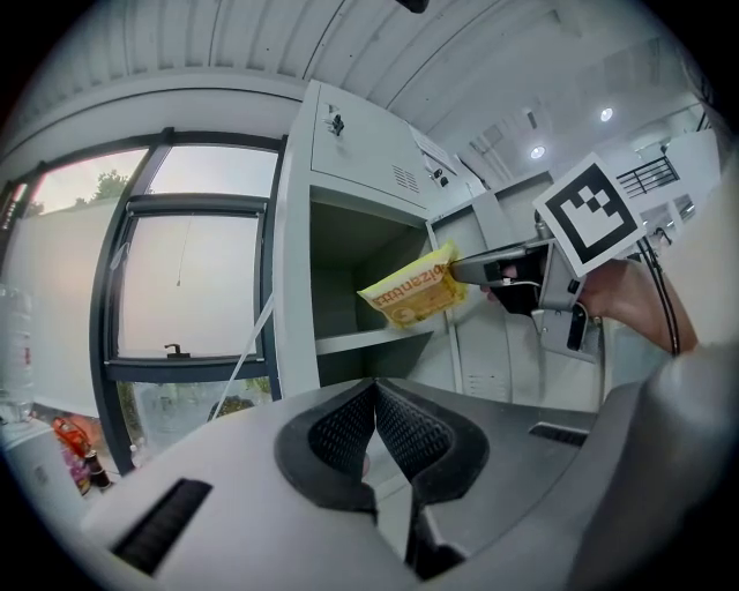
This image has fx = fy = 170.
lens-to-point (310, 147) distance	22.4 cm
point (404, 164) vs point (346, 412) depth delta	28.0 cm
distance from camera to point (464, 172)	63.2 cm
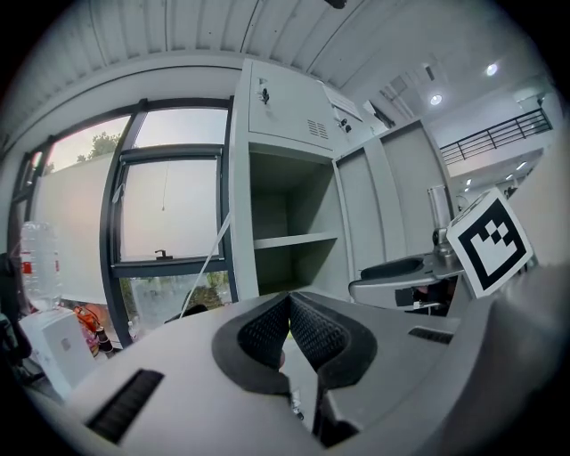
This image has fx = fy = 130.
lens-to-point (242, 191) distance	23.8 cm
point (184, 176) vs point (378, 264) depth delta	51.6 cm
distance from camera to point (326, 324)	6.5 cm
